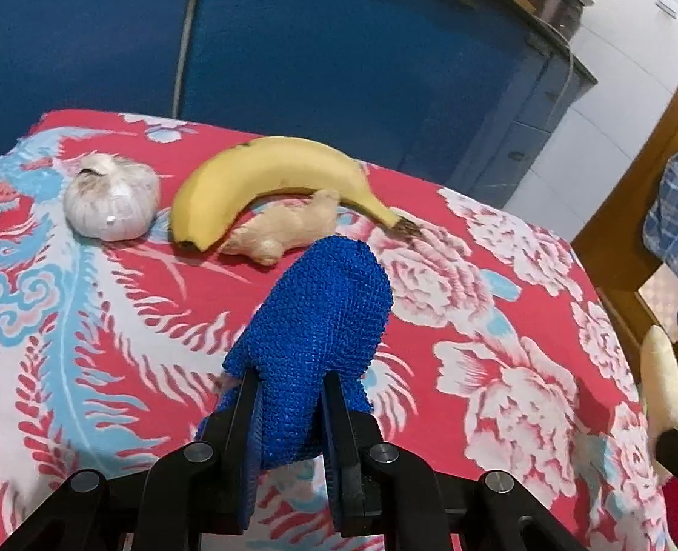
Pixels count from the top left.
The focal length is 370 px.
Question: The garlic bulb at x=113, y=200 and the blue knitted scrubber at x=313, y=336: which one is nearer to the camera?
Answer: the blue knitted scrubber

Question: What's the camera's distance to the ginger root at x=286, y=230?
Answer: 20.0 centimetres

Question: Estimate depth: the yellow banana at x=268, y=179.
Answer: 22.0 centimetres

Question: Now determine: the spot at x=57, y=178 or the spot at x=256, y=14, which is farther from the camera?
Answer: the spot at x=256, y=14

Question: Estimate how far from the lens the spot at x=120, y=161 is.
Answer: 16.8 centimetres

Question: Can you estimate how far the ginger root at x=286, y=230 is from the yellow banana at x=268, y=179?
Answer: 4.3 centimetres

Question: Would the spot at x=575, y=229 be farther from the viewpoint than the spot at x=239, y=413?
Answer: yes

